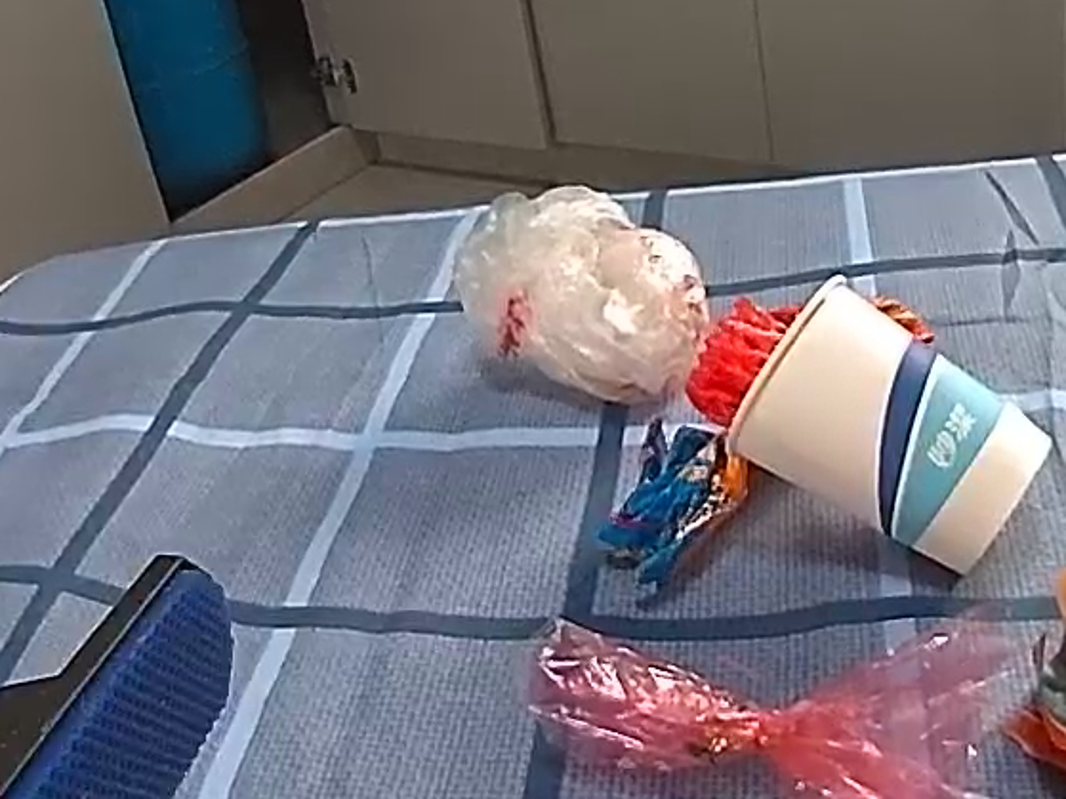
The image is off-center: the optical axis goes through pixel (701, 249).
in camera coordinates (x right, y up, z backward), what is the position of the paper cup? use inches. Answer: (2.0, -2.2, -13.7)
